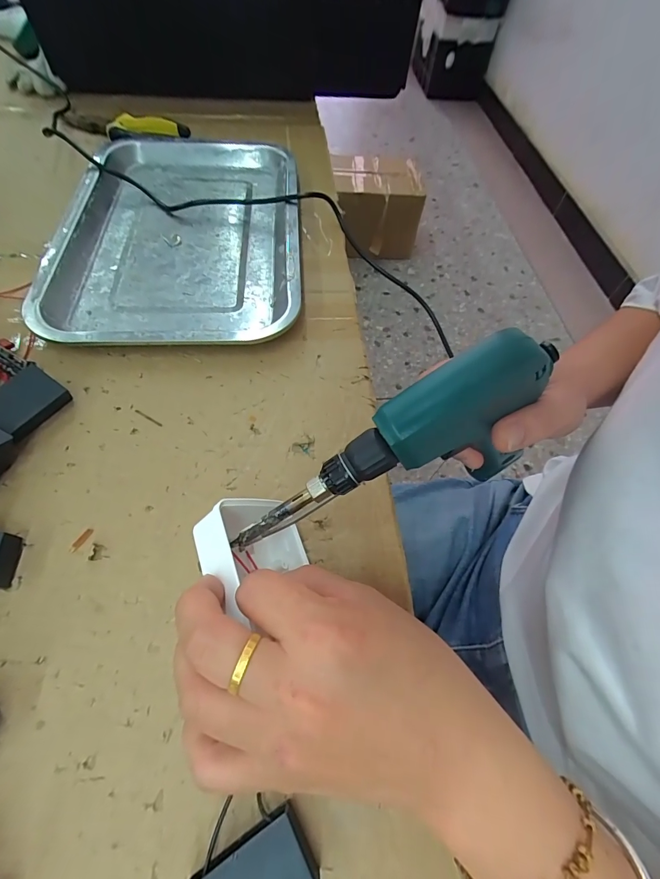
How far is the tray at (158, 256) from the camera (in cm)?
35.8
